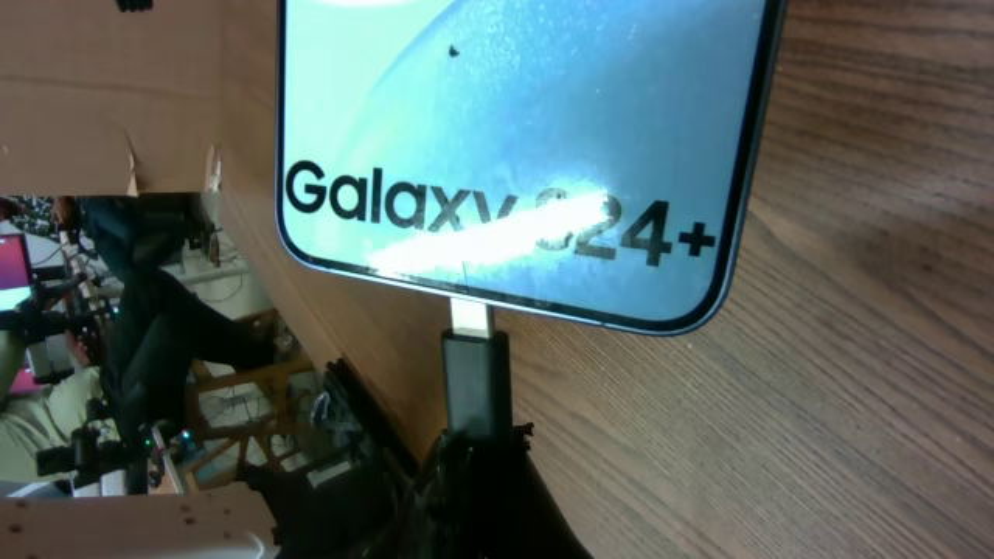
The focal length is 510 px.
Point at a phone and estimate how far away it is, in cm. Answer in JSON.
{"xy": [519, 134], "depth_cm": 7.2}
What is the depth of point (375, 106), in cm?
7.9
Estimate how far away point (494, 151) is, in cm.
7.3
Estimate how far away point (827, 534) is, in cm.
24.2
